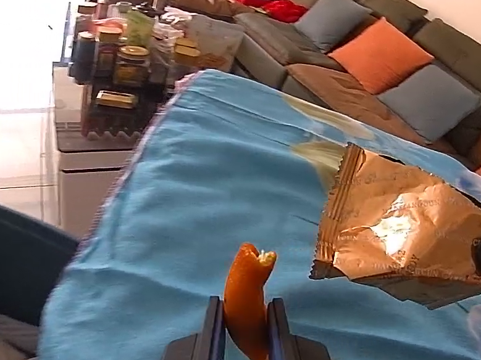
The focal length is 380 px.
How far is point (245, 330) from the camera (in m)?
0.113
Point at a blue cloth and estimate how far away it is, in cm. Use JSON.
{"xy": [176, 211], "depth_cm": 23.4}
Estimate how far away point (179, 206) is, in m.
0.239
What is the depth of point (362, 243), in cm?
17.8
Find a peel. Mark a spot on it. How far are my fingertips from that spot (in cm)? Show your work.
Where the fingertips would meet: at (243, 312), depth ≈ 13.1 cm
Peel: at (249, 303), depth ≈ 11.1 cm
Ahead = object depth - fingertip depth = 11.1 - 13.1 = -2.0 cm
Right of the fingertips ≈ 0.2 cm
Down from the fingertips ≈ -0.8 cm
Total distance = √(ahead² + right² + down²) = √((-2.0)² + 0.2² + (-0.8)²) = 2.2 cm
